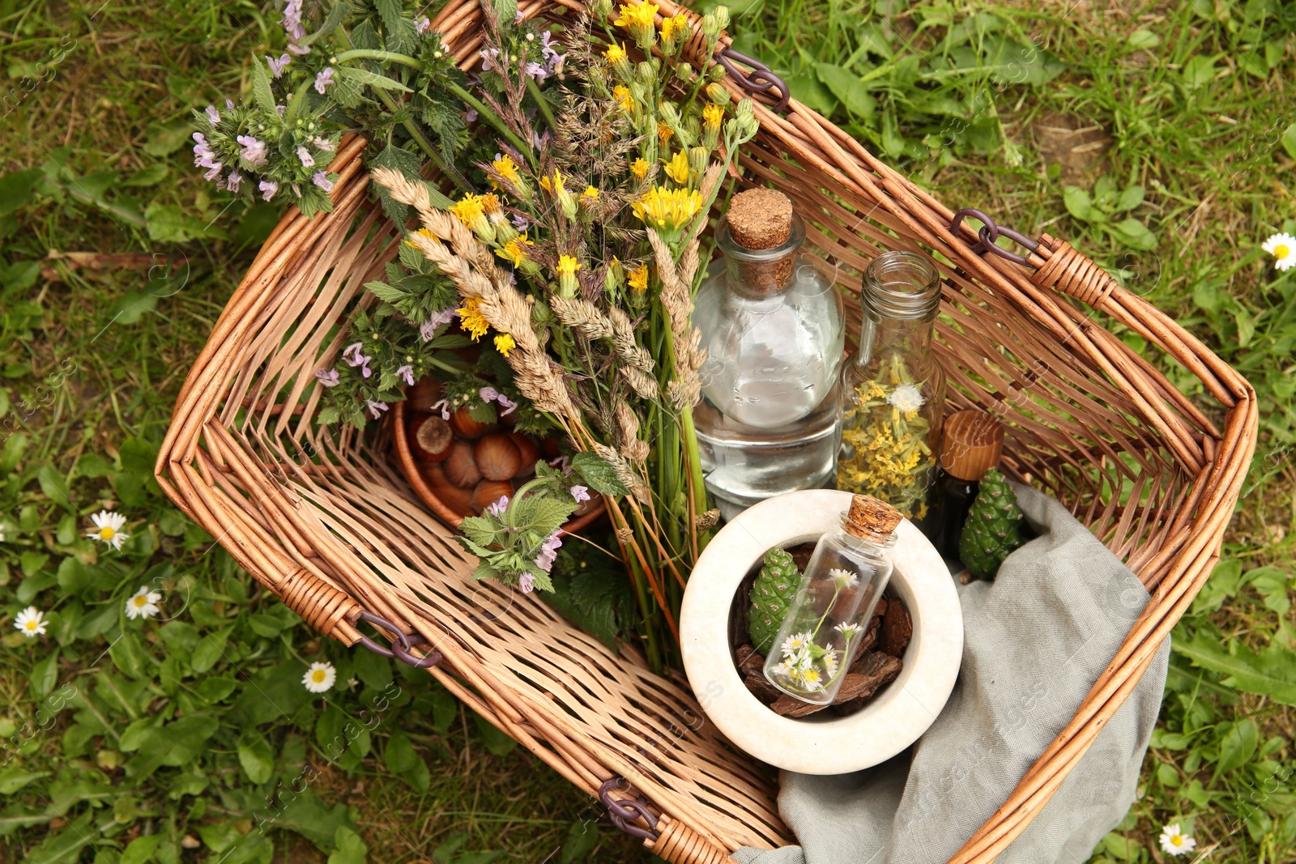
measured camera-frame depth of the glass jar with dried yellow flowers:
56.6 centimeters
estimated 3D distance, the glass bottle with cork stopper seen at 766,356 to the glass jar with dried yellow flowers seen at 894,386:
5.9 centimeters
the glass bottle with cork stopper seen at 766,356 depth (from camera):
57.3 centimeters
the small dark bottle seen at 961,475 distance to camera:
58.2 centimeters
